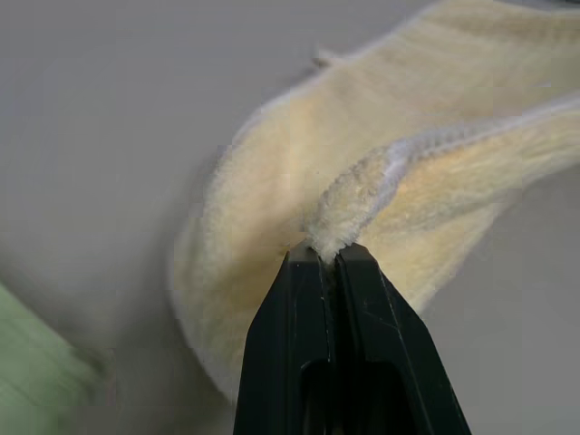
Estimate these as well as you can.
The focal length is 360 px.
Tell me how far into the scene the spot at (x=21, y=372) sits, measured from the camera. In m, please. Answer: It's roughly 0.132 m from the lens.
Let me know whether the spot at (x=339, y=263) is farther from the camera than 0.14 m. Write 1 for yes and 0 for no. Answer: 0
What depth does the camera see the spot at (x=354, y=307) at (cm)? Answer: Looks like 6.6 cm.
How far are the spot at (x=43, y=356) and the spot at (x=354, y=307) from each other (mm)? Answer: That's roughly 136 mm.
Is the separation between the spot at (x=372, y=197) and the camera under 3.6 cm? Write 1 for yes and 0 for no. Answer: 0
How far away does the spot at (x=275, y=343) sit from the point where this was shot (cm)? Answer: About 6.1 cm from the camera.
